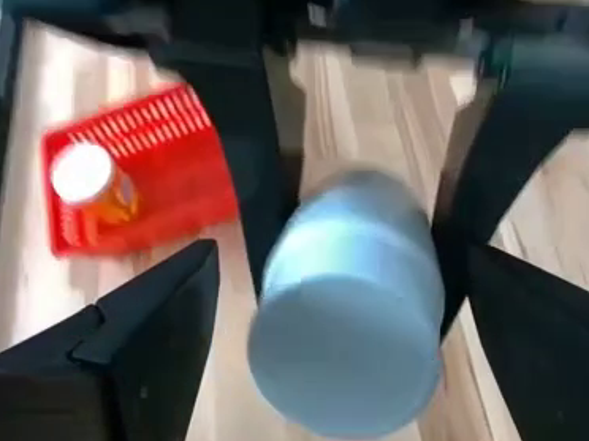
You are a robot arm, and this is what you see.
In the pointing direction, the distance still to close between the jaws and the basket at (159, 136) is 13.0 inches.
With respect to the fingers, the basket is located on the left.
The remaining forward travel before the fingers are even with the round white cap at (84, 166) is 10.1 inches.
For alignment with the round white cap at (84, 166), the direction of travel is left.
The straight-line distance between the gripper tips and the white bottle is 1.3 inches.
